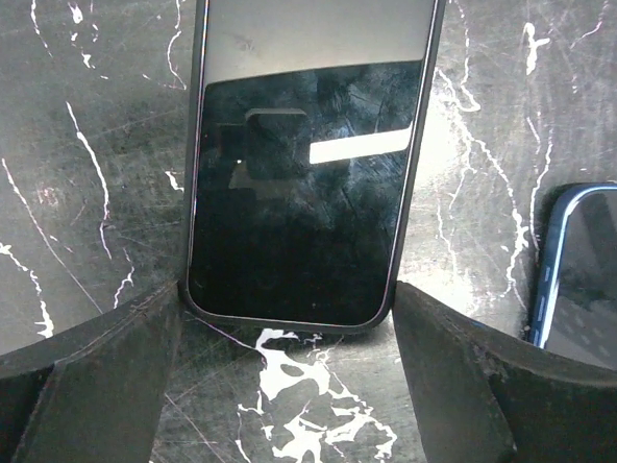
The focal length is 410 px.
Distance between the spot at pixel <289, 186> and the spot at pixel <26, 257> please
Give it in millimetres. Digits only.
98

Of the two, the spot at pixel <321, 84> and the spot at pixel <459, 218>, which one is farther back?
spot at pixel <459, 218>

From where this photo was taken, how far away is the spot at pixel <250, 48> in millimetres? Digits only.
125

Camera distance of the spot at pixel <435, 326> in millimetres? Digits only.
109

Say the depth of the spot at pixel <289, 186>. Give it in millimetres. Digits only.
130

